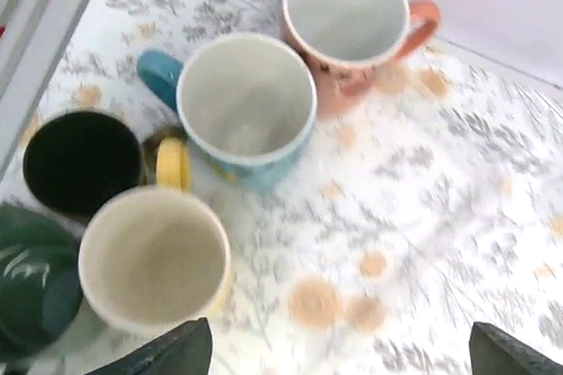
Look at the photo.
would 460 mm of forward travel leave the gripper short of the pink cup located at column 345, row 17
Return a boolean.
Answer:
False
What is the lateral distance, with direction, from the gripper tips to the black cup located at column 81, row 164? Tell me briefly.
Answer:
165 mm left, approximately.
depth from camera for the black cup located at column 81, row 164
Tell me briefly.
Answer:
About 332 mm from the camera.
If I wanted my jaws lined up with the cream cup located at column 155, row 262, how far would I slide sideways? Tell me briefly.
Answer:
Estimate: 121 mm left.
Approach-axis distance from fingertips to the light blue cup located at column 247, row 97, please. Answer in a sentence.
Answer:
The light blue cup located at column 247, row 97 is 239 mm ahead.
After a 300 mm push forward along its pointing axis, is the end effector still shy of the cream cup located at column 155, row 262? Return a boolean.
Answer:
False
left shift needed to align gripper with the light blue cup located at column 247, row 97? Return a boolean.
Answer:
True
